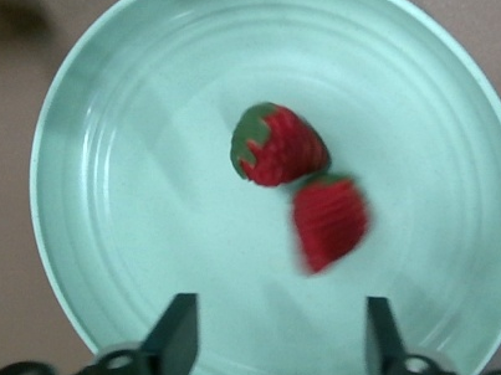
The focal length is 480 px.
**For the plate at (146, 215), what's the left/right correction for the gripper, in cm? Leave out the unit. Count right as positive.**
-6.3

**how should the end effector move to reach the red strawberry at (277, 149), relative to itself
I need it in cm. Leave out the unit. Use signs: + is right and down and forward.**
[-0.2, -6.3, 1.4]

**Tool tip moves 3 cm along its heading. Still short of the plate afterwards?**
Yes.

